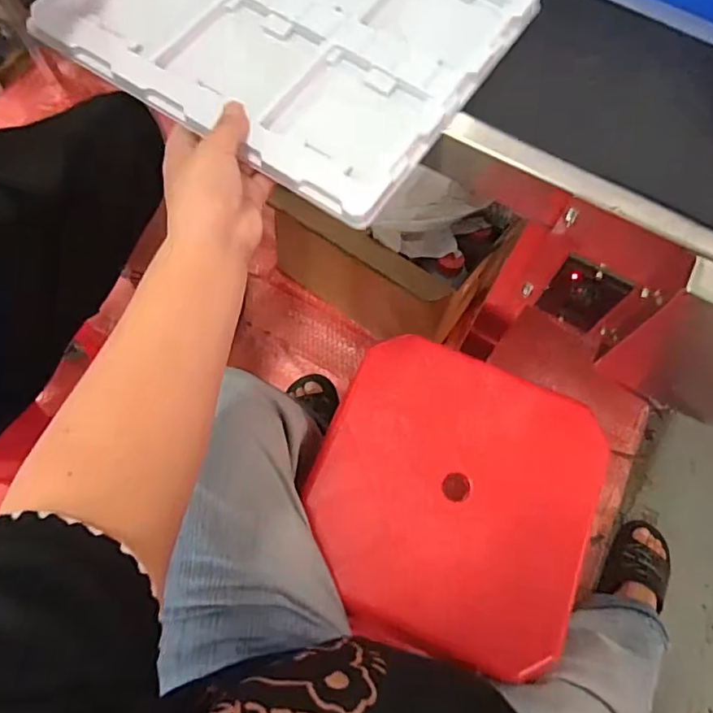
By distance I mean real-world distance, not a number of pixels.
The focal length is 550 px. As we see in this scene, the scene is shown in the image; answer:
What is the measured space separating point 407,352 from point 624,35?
1.275 ft

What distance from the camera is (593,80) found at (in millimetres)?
534

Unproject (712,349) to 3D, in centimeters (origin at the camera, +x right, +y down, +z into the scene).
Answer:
(74.4, -1.5, 111.3)

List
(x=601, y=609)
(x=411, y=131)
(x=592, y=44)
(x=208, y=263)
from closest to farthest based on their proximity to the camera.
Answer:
1. (x=208, y=263)
2. (x=411, y=131)
3. (x=592, y=44)
4. (x=601, y=609)

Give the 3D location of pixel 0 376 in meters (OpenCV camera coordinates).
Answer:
(-0.357, 0.018, 0.584)

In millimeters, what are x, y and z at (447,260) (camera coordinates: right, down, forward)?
(155, -163, 916)

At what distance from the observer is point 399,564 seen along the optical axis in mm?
572

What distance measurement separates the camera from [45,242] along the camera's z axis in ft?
2.031

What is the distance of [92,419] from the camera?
11.57 inches

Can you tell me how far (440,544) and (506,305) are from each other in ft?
0.849

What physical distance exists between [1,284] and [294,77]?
37.5 centimetres

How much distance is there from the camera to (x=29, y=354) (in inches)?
24.18

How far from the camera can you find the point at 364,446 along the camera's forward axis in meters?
0.616

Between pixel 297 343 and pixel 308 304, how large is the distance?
8.4 cm

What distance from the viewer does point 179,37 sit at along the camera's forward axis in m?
0.430

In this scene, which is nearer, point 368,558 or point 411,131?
point 411,131

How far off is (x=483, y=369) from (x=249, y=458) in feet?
0.954

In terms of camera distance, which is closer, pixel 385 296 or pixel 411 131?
pixel 411 131

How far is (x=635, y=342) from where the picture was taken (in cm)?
108.6

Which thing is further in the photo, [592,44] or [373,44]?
[592,44]

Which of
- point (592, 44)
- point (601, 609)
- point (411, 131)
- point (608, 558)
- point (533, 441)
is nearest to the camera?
point (411, 131)

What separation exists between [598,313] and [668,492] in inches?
30.98

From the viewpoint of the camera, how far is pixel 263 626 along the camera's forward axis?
44.3cm
